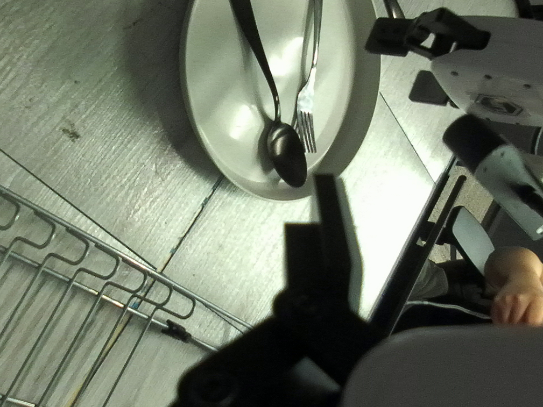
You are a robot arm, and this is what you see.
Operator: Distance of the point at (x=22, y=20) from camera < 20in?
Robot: yep
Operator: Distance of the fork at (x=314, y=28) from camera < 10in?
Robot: nope
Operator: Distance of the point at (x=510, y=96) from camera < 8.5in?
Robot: nope
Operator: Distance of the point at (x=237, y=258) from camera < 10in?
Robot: nope
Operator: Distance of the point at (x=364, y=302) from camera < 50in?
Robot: yep
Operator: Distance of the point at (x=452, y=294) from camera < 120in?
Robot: yep
